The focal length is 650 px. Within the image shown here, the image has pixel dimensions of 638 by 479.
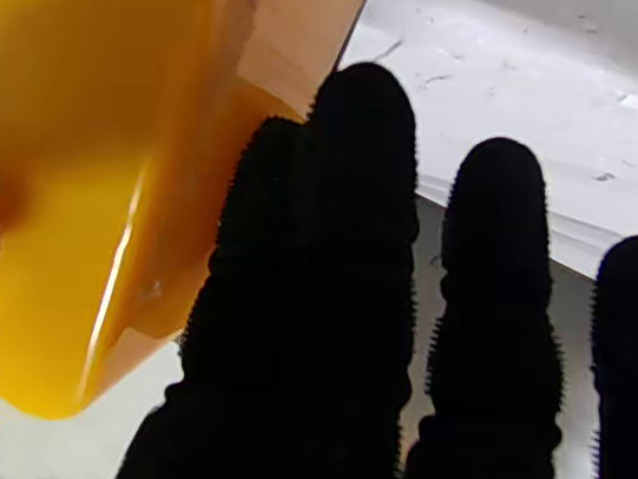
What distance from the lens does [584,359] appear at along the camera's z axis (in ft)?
1.352

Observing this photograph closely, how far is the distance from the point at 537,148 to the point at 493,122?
1.9 centimetres

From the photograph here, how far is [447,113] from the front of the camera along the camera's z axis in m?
0.263

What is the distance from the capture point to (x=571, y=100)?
0.633ft

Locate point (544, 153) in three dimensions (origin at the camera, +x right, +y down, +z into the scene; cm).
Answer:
(8.6, -3.3, 24.7)

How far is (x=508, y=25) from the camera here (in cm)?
16.9

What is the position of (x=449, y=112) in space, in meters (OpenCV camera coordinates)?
(0.053, -0.051, 0.260)

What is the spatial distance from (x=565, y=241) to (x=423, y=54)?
18.2cm

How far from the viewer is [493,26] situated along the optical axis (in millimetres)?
175

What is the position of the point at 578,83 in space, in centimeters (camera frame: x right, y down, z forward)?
(7.2, -4.4, 18.0)

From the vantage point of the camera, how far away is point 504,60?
191 mm

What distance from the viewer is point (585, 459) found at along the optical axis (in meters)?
0.396

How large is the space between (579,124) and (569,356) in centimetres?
24.8

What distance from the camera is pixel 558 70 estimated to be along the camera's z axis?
180 mm

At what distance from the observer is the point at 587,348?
41.3 centimetres
